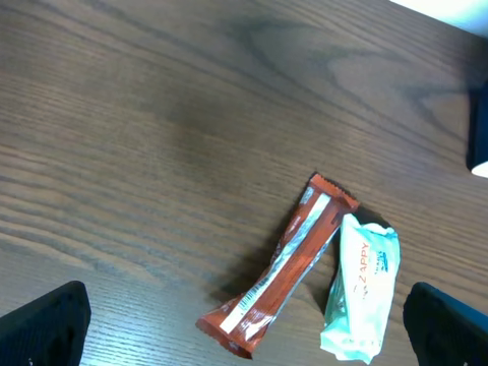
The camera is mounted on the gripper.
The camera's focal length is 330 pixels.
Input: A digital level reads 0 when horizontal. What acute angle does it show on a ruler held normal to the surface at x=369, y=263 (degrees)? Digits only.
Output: 80
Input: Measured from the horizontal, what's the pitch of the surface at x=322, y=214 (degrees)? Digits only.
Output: 27
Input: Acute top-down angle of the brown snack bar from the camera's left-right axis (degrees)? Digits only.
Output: 48
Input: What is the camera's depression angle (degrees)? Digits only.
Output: 77
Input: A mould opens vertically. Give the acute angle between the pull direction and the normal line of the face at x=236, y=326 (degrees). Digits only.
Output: 11
